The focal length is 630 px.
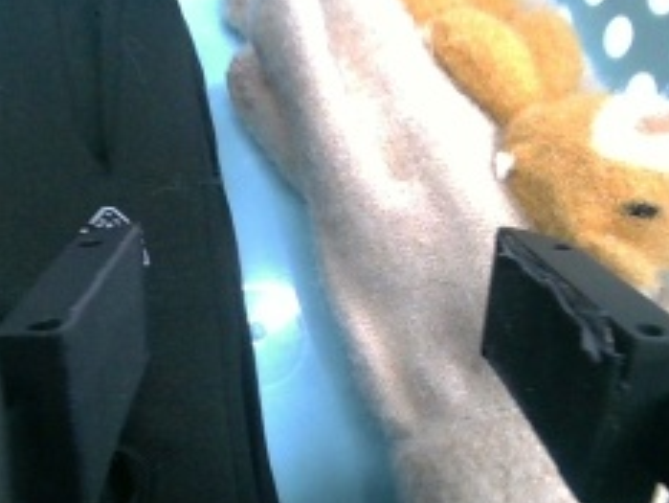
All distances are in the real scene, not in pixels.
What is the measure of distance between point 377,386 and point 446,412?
0.016 meters

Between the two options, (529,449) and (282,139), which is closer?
(529,449)

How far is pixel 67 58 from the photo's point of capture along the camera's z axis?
139mm

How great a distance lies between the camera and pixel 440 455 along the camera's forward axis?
0.404 feet

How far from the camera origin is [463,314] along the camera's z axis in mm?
126

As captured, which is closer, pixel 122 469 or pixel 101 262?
pixel 101 262

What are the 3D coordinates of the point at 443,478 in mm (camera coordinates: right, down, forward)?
(21, 44, 122)

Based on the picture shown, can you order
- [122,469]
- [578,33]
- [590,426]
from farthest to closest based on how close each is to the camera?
[578,33] → [122,469] → [590,426]

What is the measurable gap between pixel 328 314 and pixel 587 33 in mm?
96

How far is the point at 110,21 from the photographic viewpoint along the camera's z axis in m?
0.146

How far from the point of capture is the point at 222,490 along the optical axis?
0.398 feet

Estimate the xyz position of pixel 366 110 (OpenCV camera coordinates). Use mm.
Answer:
(6, -31, 139)

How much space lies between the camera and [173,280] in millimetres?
132

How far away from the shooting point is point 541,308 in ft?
0.290

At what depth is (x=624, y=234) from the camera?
0.376 ft

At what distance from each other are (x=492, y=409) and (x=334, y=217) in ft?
0.168

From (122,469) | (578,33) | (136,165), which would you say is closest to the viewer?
(122,469)

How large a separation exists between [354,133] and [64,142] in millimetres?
63

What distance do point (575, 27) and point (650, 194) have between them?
7.4 centimetres

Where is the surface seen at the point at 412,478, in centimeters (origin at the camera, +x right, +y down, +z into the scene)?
(1.6, 4.6, 12.6)

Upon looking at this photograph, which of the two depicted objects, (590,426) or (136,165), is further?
(136,165)

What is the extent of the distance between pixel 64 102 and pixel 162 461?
3.19 inches

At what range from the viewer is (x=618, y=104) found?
0.397 feet
